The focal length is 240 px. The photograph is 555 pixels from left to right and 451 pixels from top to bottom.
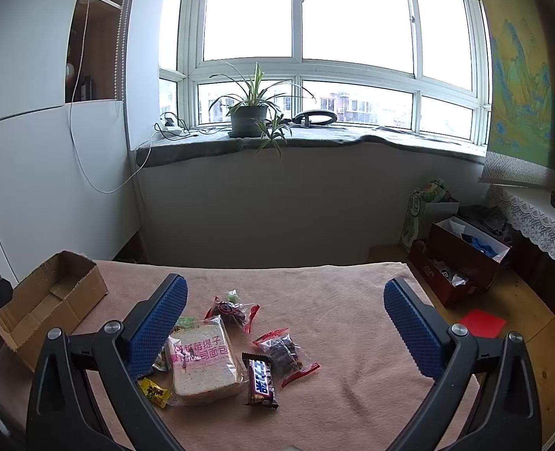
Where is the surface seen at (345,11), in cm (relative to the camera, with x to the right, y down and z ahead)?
(45.6, -144.8, 107.9)

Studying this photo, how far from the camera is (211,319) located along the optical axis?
0.997 ft

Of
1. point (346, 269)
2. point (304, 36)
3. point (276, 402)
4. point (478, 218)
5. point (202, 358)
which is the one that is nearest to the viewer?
point (276, 402)

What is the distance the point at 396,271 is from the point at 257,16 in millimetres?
1644

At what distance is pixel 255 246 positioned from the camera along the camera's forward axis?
93.0cm

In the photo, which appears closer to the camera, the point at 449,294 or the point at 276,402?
the point at 276,402

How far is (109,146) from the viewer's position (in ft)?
2.071

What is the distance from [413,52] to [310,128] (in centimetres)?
113.8

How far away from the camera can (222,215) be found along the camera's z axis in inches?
34.19

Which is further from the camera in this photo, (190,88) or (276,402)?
(190,88)

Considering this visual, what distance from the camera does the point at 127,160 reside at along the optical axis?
0.759m

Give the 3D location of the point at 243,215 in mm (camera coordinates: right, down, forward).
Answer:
(-124, -38, 870)

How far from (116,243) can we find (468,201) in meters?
1.519

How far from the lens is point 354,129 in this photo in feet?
3.890

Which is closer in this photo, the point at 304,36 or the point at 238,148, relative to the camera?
the point at 238,148

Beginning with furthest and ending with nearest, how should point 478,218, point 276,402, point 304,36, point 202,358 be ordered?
point 304,36 > point 478,218 > point 202,358 > point 276,402

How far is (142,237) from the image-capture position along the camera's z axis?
916 millimetres

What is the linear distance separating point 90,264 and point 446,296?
37.34 inches

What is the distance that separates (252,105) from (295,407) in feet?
2.759

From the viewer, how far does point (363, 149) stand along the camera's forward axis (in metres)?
0.773

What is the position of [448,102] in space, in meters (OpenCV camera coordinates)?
(1.356, -0.947, 1.334)

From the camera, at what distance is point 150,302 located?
0.280ft

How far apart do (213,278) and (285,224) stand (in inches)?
19.44
